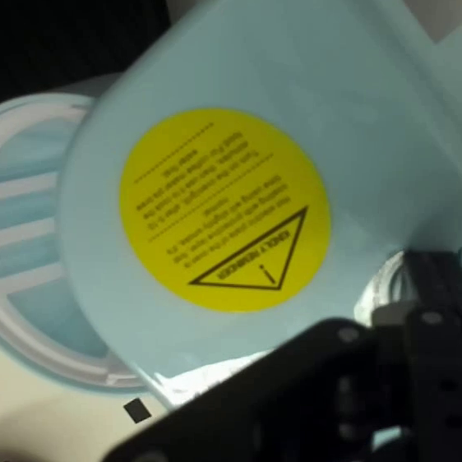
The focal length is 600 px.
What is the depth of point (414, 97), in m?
0.158
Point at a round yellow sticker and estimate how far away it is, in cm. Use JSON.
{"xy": [228, 209], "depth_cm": 17.7}
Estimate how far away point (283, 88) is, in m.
0.162
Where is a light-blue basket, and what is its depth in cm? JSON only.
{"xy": [26, 234], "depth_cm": 23.5}
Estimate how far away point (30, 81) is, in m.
0.393
